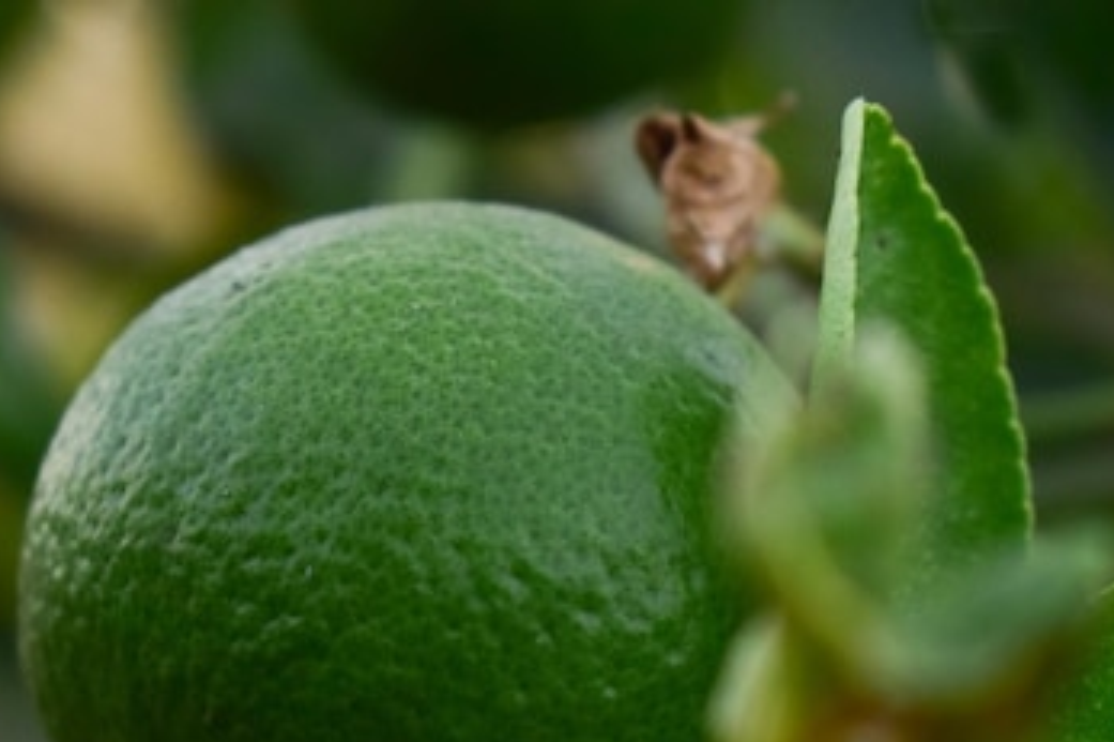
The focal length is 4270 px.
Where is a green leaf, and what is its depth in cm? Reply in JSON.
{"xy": [935, 326], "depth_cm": 24.8}
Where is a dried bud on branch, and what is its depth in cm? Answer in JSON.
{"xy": [711, 187], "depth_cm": 28.9}
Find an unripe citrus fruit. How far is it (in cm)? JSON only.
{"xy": [399, 595], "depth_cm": 25.1}
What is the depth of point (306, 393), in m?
0.255
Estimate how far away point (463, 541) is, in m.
0.251
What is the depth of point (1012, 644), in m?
0.184
